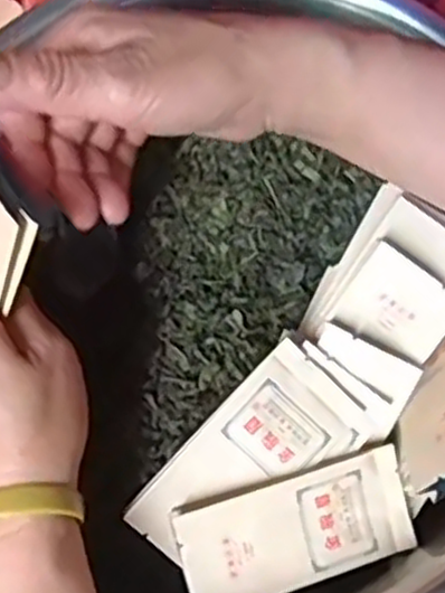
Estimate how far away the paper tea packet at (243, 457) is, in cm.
38.0
